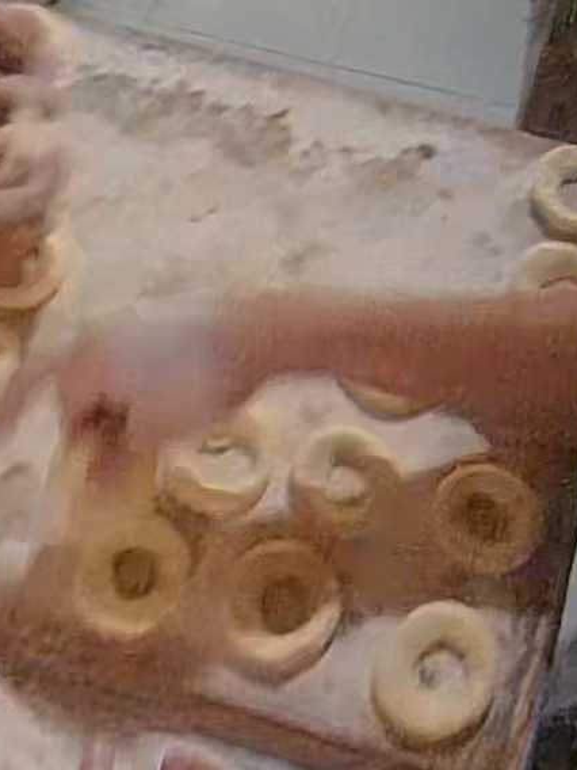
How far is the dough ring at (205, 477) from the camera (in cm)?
54.4
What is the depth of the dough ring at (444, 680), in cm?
51.5
